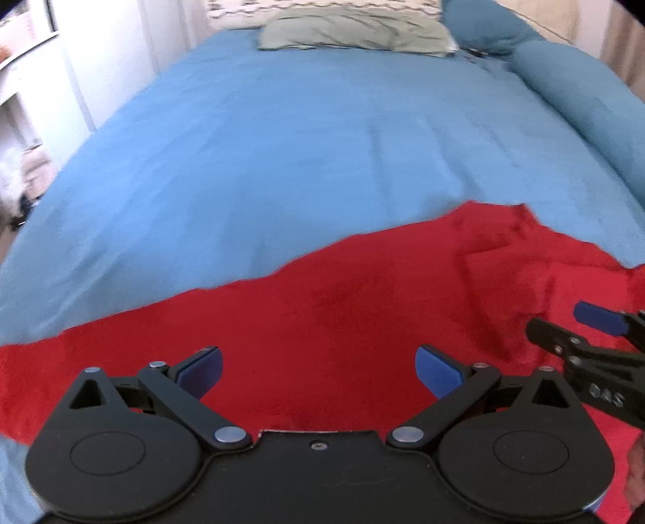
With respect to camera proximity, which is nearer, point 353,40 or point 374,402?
point 374,402

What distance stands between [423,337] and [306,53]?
84.0 cm

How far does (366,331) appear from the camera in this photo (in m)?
0.234

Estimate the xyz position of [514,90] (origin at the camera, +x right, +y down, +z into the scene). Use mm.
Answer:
(539, -533, 583)

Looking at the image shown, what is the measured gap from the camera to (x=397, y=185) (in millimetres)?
339

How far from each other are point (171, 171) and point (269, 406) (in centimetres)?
33.1

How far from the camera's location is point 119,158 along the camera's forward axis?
0.381 m

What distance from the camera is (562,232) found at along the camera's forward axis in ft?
0.984

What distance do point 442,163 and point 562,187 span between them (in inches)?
8.91

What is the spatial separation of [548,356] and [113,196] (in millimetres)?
536

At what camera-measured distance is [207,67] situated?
0.622 m

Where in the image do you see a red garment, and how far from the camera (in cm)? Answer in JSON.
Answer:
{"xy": [342, 306], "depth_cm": 24.6}

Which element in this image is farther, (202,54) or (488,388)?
(202,54)

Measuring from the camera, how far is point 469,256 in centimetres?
27.3

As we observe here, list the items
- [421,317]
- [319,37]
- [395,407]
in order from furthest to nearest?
[319,37] → [421,317] → [395,407]

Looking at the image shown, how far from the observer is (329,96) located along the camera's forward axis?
485 millimetres

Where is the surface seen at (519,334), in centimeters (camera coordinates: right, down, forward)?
(17.6, 4.7, 22.3)

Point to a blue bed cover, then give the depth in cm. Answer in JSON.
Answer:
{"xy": [302, 153], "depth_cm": 37.4}

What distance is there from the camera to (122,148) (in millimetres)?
398
